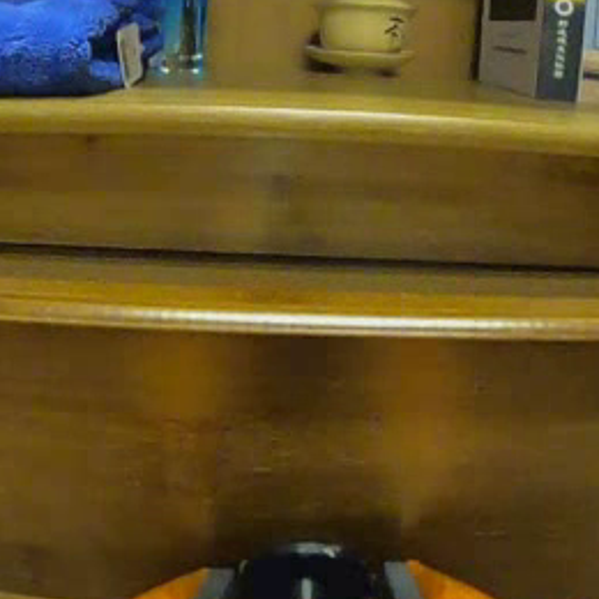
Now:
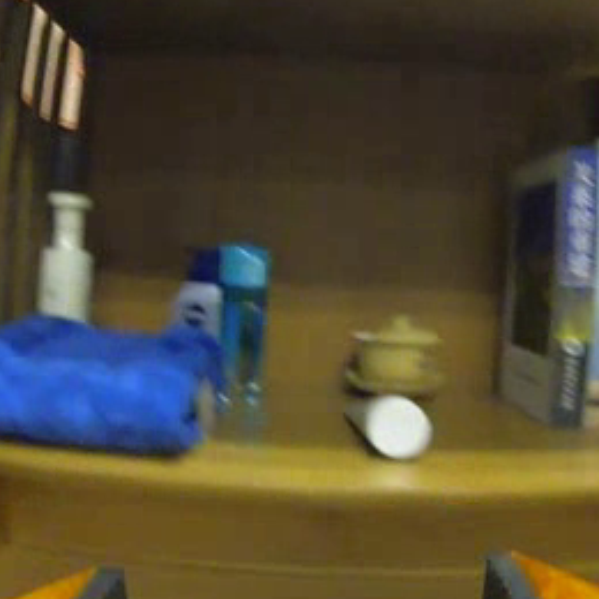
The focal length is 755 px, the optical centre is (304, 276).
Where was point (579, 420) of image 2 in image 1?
[571, 92]
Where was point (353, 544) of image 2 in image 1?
[308, 227]
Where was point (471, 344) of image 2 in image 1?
[446, 24]
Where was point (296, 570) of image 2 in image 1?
[241, 260]
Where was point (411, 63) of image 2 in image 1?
out of view
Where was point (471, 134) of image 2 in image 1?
out of view
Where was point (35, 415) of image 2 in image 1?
out of view
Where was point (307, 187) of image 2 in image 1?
out of view
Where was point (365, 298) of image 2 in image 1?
out of view
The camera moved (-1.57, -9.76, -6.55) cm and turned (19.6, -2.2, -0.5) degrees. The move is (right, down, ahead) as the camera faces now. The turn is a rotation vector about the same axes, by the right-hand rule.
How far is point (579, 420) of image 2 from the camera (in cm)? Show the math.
In image 1: (571, 92)
Lens distortion: too large to triangulate
Estimated depth ≈ 56.8 cm
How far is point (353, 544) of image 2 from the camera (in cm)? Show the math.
In image 1: (308, 227)
Lens distortion: too large to triangulate
Estimated depth ≈ 50.7 cm
